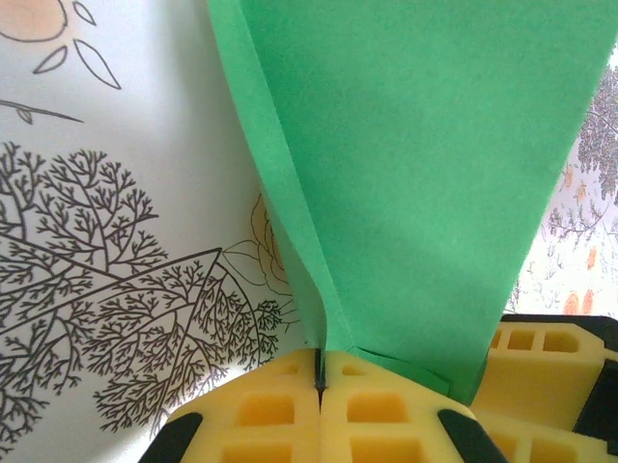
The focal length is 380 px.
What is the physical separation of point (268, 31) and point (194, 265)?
2.29 inches

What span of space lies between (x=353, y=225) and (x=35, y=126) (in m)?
0.07

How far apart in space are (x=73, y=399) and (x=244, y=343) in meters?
0.04

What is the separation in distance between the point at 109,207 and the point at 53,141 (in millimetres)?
16

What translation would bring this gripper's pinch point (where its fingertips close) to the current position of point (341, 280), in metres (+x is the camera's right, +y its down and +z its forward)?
(0.006, -0.021, 0.014)

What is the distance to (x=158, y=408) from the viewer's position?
3.51 inches

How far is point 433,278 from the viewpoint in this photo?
0.10 meters

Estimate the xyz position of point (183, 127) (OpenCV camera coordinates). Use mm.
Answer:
(-30, -24, 86)

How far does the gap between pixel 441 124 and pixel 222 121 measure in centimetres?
5.2

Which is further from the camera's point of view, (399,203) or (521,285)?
(521,285)

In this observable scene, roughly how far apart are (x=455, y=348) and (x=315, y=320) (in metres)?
0.04

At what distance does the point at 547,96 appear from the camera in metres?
0.07

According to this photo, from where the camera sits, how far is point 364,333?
0.378 feet

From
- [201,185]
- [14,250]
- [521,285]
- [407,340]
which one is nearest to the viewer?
[14,250]

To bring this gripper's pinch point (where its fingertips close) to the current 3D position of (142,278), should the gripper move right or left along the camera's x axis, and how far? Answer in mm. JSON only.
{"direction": "left", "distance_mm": 40}

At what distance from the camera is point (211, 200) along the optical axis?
0.303 feet

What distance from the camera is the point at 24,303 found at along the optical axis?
0.07 meters

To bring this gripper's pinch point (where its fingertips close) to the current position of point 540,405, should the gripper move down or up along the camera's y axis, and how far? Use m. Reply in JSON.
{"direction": "down", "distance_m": 0.018}

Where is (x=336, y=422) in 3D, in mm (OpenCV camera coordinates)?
(4, 31, 61)

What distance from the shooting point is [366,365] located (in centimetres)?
8.1

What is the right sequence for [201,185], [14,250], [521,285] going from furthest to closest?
[521,285]
[201,185]
[14,250]

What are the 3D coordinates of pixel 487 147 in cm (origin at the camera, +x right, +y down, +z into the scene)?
(3.9, -1.9, 8.3)

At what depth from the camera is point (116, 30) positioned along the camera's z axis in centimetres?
7.6

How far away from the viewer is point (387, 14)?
8.0cm

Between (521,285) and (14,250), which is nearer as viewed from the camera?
(14,250)

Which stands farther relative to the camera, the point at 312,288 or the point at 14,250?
the point at 312,288

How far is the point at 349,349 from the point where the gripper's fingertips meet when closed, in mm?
26
